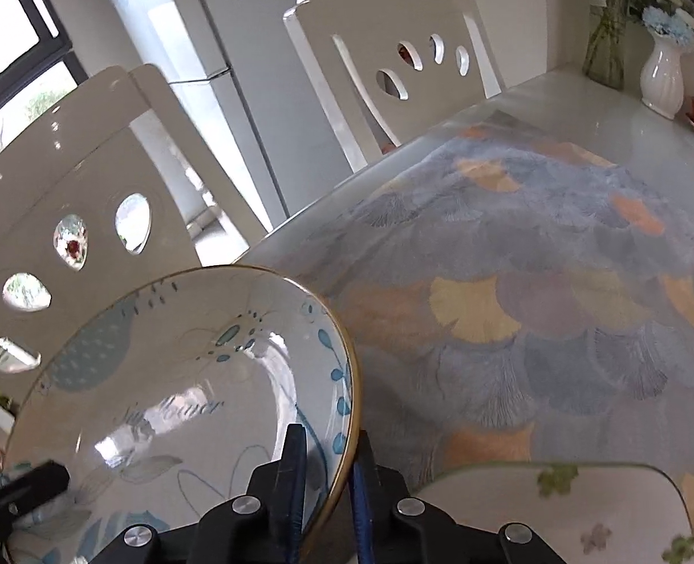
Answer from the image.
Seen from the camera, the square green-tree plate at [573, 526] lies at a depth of 3.6 inches.
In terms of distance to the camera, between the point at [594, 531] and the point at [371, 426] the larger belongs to the point at [371, 426].
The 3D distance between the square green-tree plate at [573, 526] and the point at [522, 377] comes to 3.1 inches.
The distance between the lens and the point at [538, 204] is 9.4 inches.
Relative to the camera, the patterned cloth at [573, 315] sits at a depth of 6.8 inches.
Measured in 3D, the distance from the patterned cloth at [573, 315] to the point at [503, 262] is 2.2 inches.
